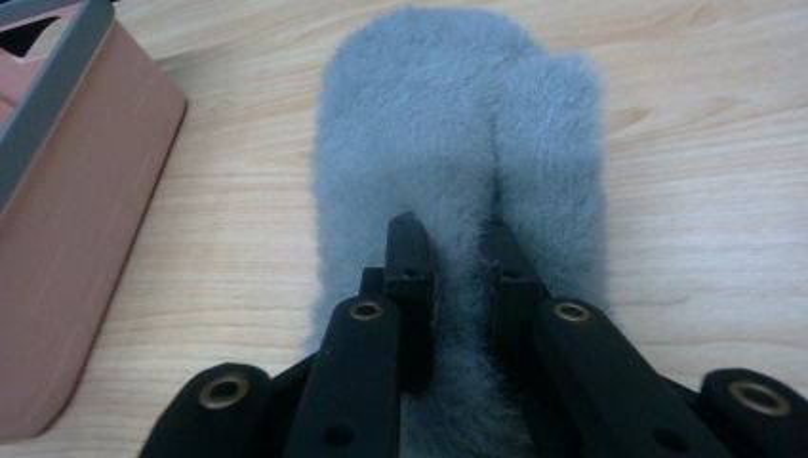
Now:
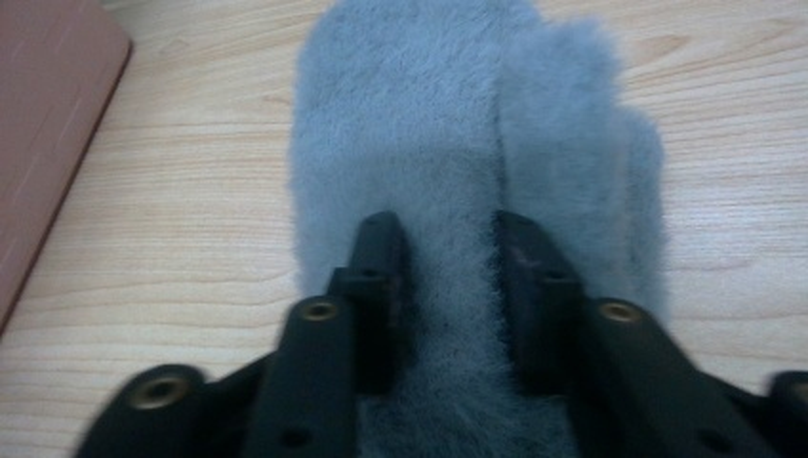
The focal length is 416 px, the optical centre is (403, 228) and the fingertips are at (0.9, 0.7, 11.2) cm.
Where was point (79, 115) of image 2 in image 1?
[147, 167]
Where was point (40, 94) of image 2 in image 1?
[122, 153]
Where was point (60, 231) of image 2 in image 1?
[134, 265]
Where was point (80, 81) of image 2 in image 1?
[149, 138]
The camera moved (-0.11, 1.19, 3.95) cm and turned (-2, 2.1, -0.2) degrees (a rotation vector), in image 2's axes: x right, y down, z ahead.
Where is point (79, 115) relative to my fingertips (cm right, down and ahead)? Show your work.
Match in image 1: (147, 167)
Lens distortion: small
With the camera's turn undone = (147, 167) rotated by (2, -2.1, 0.2) degrees = (124, 149)
Shift in x = 124 - 79 = 45 px
Pixels from centre = 124 - 403 = -279 px
Depth = (focal length * move right - pixels from centre * move ahead) / shift = (416 * (-0.11) - (-279) * 3.95) / 45 = (-45.76 - (-1102.05)) / 45 = 1056.29 / 45 = 23.5 cm
Right of the camera ≈ -18.6 cm
Down from the camera ≈ -6.5 cm
From the fingertips = (right, down, depth) - fingertips = (-18.6, -6.5, 23.5) - (0.9, 0.7, 11.2) = (-19.5, -7.2, 12.3) cm
Would closing now pinch that exact spot? no
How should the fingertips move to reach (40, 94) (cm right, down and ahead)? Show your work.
Match in image 1: (122, 153)
Lens distortion: small
With the camera's turn undone = (122, 153) rotated by (2, -2.1, 0.2) degrees = (97, 135)
Shift in x = 97 - 40 = 57 px
Pixels from centre = 97 - 403 = -306 px
Depth = (focal length * move right - pixels from centre * move ahead) / shift = (416 * (-0.11) - (-306) * 3.95) / 57 = (-45.76 - (-1208.7)) / 57 = 1162.94 / 57 = 20.4 cm
Right of the camera ≈ -18.0 cm
Down from the camera ≈ -6.6 cm
From the fingertips = (right, down, depth) - fingertips = (-18.0, -6.6, 20.4) - (0.9, 0.7, 11.2) = (-18.9, -7.3, 9.2) cm
Would closing now pinch that exact spot? no
